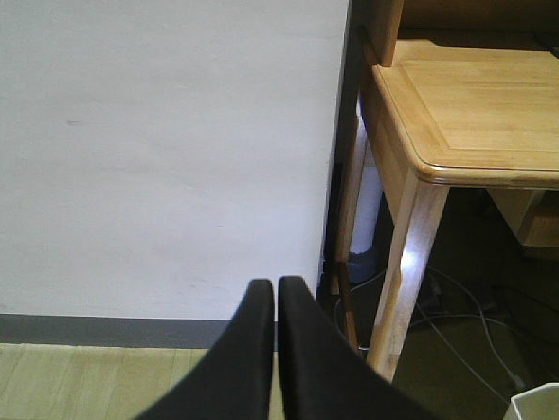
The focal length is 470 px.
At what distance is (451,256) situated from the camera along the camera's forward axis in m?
1.520

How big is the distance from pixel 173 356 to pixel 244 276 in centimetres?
30.3

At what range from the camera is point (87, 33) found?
71.3 cm

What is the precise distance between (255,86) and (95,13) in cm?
26.3

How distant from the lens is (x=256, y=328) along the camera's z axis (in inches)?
3.58

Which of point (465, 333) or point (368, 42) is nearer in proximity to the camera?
point (368, 42)

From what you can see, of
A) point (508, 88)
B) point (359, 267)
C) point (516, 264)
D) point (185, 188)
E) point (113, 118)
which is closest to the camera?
point (508, 88)

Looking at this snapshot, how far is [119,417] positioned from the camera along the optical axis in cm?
103.4

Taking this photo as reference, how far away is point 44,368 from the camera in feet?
3.684

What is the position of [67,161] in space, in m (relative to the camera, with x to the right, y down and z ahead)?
(-0.388, -0.089, 0.858)

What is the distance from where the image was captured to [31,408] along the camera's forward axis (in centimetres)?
104.4

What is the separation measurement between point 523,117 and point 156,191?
62.7cm

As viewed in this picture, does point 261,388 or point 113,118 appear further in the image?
point 113,118

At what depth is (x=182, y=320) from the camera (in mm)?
1134

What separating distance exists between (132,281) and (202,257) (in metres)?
0.179

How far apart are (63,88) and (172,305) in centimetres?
55.1

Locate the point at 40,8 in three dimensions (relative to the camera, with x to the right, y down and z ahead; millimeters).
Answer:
(-356, -301, 689)

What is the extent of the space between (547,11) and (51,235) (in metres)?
1.074

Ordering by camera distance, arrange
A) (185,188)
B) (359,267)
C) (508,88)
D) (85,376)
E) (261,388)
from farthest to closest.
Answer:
(359,267)
(85,376)
(185,188)
(508,88)
(261,388)

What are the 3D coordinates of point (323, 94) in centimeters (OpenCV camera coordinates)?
(7.3, -19.2, 77.3)

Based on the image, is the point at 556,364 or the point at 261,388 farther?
the point at 556,364

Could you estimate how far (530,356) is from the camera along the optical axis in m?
1.228

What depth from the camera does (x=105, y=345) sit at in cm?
117.6
